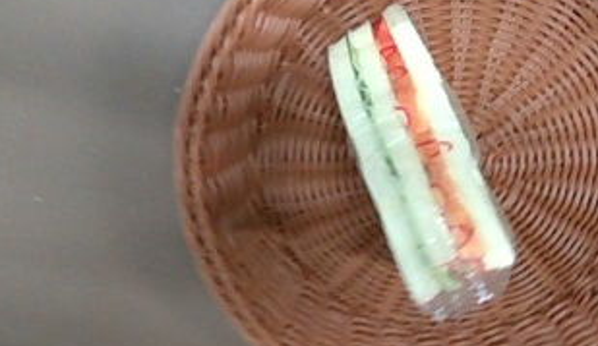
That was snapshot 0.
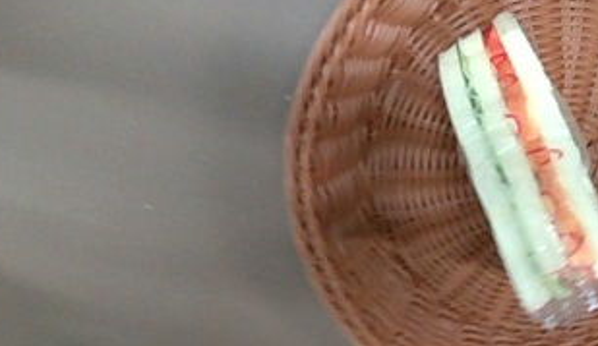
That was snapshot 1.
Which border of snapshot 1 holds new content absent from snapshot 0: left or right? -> left
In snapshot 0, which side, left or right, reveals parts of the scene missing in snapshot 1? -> right
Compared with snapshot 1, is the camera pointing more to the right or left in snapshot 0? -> right
